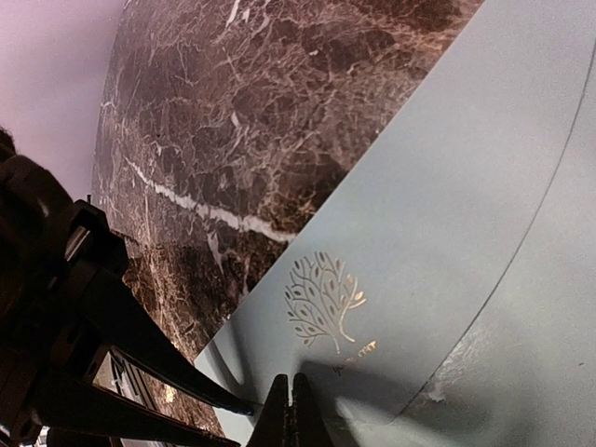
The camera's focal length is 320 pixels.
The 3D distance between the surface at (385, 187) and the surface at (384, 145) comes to 1.0 centimeters.
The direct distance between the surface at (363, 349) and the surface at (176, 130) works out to 15.3 centimeters.
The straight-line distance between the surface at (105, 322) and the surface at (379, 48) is 11.2 centimeters.
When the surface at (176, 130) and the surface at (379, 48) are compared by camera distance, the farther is the surface at (176, 130).
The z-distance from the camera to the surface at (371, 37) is 7.3 centimeters.
